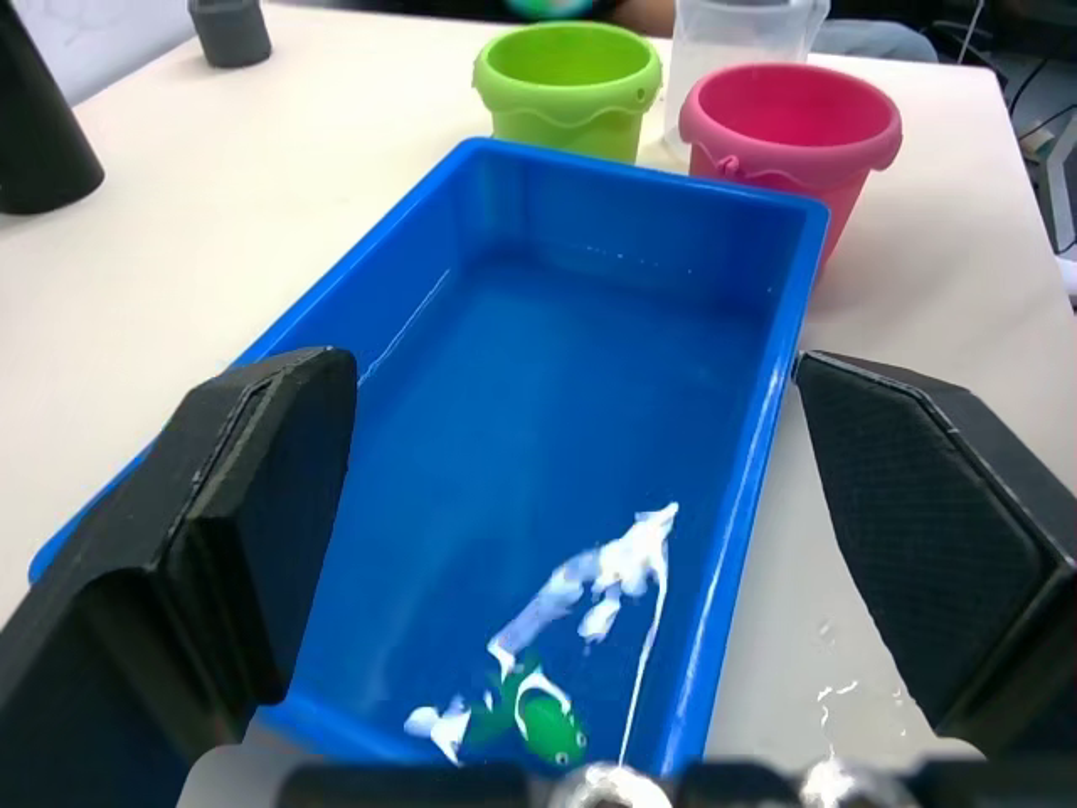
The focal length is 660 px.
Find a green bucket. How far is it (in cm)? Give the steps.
Location: (596, 96)
Opposite edges: (474, 66), (653, 100)
Size in pixels = √((653 − 474)² + (100 − 66)²) = 182 px
Physical size ≈ 10.5 cm
Depth = focal length × physical size / size in pixels = 660 × 10.5 / 182 = 38.1 cm
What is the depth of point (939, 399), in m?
0.072
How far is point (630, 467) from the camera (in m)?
0.279
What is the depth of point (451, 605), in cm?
23.9
